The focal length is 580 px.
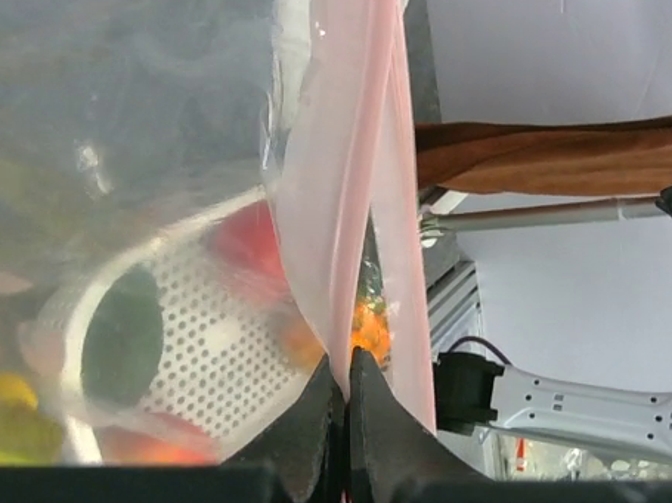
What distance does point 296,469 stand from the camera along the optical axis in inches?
2.92

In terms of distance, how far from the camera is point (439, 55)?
31.92 inches

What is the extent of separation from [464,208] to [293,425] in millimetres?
725

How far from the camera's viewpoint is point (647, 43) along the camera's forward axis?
680 mm

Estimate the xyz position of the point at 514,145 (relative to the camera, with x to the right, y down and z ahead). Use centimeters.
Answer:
(17.1, -10.1, 55.3)

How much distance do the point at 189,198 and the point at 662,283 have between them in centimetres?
67.3

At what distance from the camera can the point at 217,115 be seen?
0.442m

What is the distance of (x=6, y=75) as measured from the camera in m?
0.350

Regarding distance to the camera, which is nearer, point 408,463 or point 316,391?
point 408,463

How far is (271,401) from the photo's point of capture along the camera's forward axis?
0.463 metres

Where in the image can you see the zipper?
[349, 182]

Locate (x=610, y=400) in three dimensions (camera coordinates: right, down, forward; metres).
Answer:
(0.264, 0.143, 0.538)

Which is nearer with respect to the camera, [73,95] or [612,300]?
[73,95]

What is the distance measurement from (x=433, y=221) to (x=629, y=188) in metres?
0.241

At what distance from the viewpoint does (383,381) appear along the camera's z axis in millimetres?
119

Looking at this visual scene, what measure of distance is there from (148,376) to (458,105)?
59.9 centimetres

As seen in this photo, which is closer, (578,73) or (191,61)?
(191,61)

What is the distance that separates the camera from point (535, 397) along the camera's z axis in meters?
0.570
